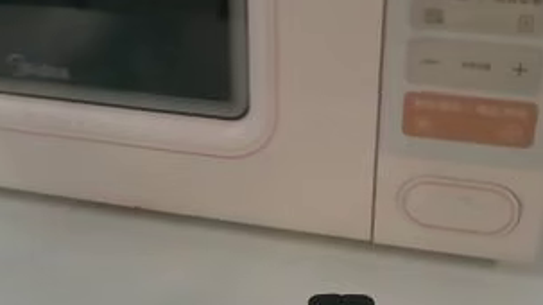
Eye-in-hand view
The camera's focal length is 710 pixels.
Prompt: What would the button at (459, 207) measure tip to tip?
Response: I'd say 5.6 cm.

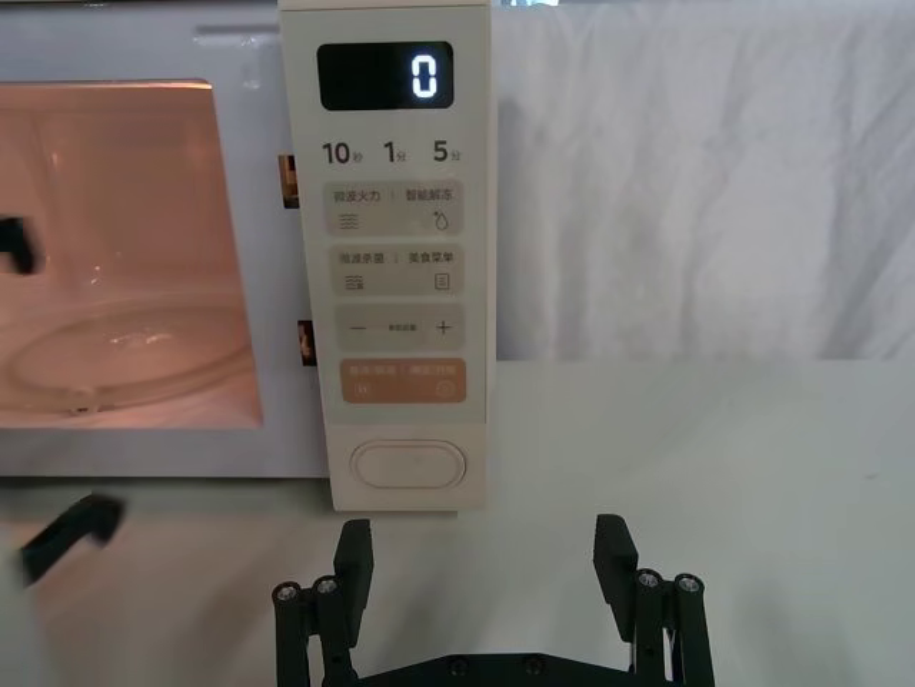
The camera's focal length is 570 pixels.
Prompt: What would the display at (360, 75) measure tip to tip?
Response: I'd say 5.2 cm.

